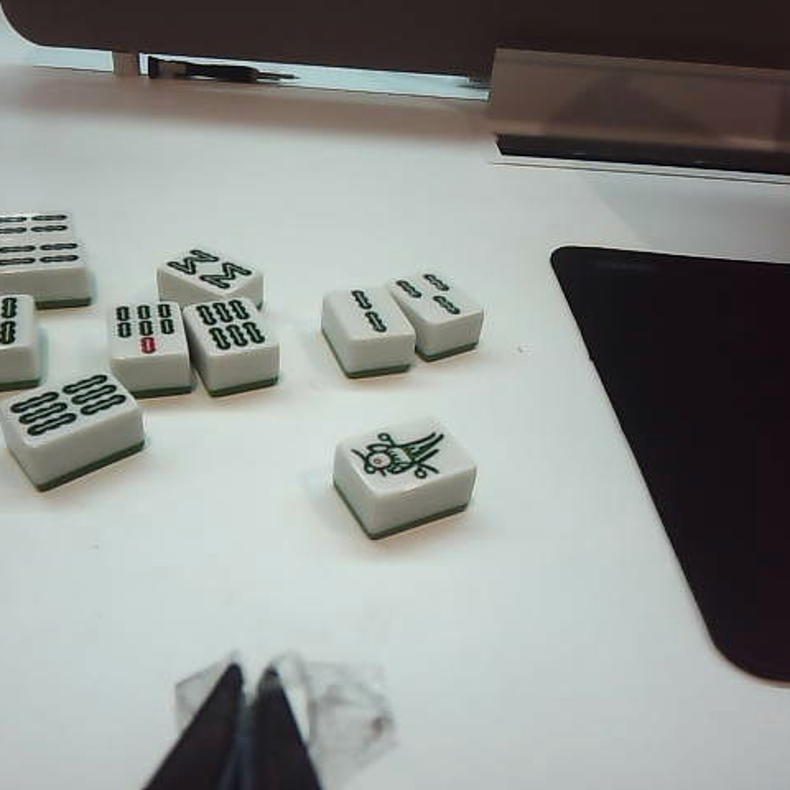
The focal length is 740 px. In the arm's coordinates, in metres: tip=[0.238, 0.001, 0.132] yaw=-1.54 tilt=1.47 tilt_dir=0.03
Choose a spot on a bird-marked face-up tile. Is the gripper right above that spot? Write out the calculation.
Bird-marked face-up tile: pixel (402, 474)
Where the gripper would land: below the image
Error right in the image ≈ 0.038 m
Error up in the image ≈ 0.145 m
Image right, in the arm's axes = (cos(yaw), sin(yaw)) = (cos(-1.54), sin(-1.54)) = (0.031, -1.000)
Image up, in the arm's axes = (-sin(yaw), cos(yaw)) = (1.000, 0.031)
Move = error right × image right + error up × image up = 0.038 × (0.031, -1.000) + 0.145 × (1.000, 0.031) = (0.146, -0.034) m
New position = tip + move = (0.238, 0.001) + (0.146, -0.034) = (0.384, -0.033) m
Length of the move = √(0.146² + (-0.034)²) = 0.150 m
Lined up (within 0.02 m)? 0.150 ≥ 0.02, so no
